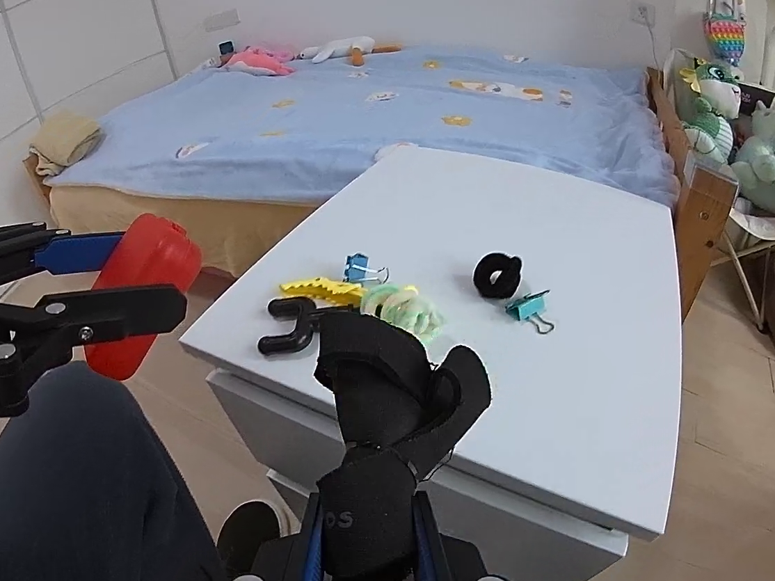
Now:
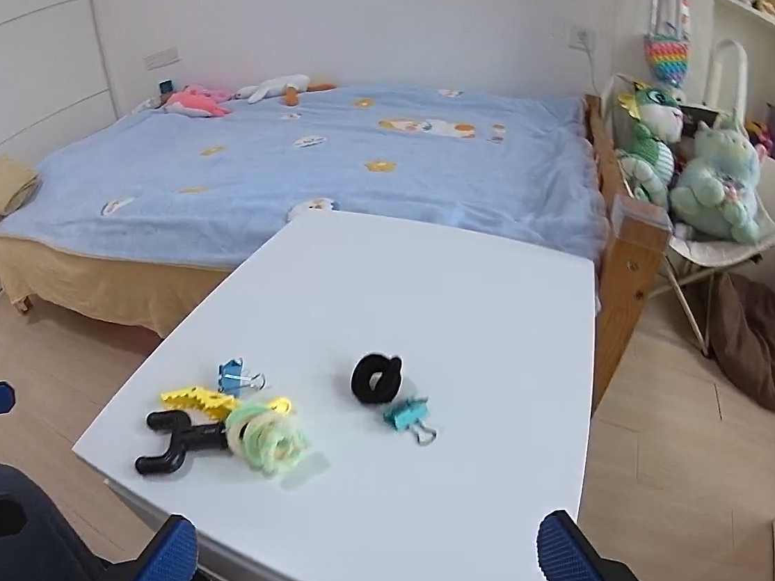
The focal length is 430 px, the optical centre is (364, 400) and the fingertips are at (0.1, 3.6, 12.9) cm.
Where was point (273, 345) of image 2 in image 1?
[387, 250]
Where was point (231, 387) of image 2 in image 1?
[356, 277]
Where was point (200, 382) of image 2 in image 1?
[323, 274]
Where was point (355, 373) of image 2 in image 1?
[477, 270]
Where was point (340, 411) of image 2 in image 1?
[463, 303]
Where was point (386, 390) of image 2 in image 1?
[506, 286]
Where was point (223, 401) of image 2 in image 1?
[350, 288]
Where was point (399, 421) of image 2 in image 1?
[521, 310]
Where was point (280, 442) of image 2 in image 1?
[420, 315]
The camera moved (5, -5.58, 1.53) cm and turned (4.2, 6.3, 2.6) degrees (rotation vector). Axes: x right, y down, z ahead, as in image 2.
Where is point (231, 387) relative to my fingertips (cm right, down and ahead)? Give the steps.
Same point in image 1: (356, 277)
Lens distortion: small
Corrected for the turn = (356, 277) rotated by (-4.2, -6.3, -2.6) degrees = (304, 311)
Disparity in y = 311 - 387 = -76 px
Pixels from centre = 311 - 400 = -89 px
Depth = (focal length · move down - pixels from centre · move ahead) / disparity = (430 · (-5.58) - (-89) · 1.53) / (-76) = (-2399.4 - (-136.17)) / (-76) = -2263.23 / (-76) = 29.8 cm
Right of the camera ≈ -9.5 cm
Down from the camera ≈ -1.0 cm
From the fingertips = (right, down, depth) - fingertips = (-9.5, -1.0, 29.8) - (0.1, 3.6, 12.9) = (-9.6, -4.6, 16.9) cm
Is that point where the fingertips would close? no
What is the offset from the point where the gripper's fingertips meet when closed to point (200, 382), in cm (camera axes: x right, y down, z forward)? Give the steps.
Same point in image 1: (323, 274)
Lens distortion: small
Corrected for the turn = (323, 274) rotated by (-4.2, -6.3, -2.6) degrees = (271, 309)
Disparity in y = 309 - 382 = -73 px
Pixels from centre = 309 - 400 = -91 px
Depth = (focal length · move down - pixels from centre · move ahead) / disparity = (430 · (-5.58) - (-91) · 1.53) / (-73) = (-2399.4 - (-139.23)) / (-73) = -2260.17 / (-73) = 31.0 cm
Right of the camera ≈ -12.4 cm
Down from the camera ≈ -1.4 cm
From the fingertips = (right, down, depth) - fingertips = (-12.4, -1.4, 31.0) - (0.1, 3.6, 12.9) = (-12.5, -5.0, 18.1) cm
Is that point where the fingertips would close? no
